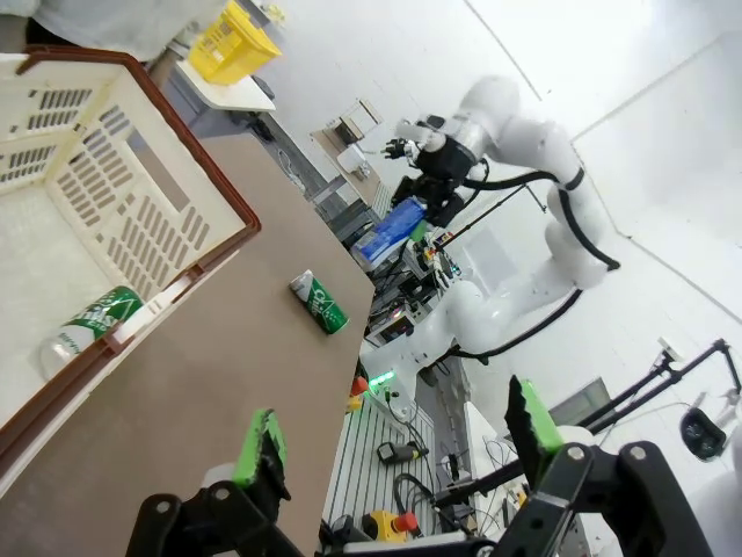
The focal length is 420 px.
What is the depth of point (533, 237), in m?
4.31
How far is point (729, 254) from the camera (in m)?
2.72
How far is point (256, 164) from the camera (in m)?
1.03
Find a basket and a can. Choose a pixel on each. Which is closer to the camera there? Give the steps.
Basket: at (233, 49), depth: about 106.7 cm
Can: at (320, 304), depth: about 82.5 cm
Depths: 82.5 < 106.7
Answer: can
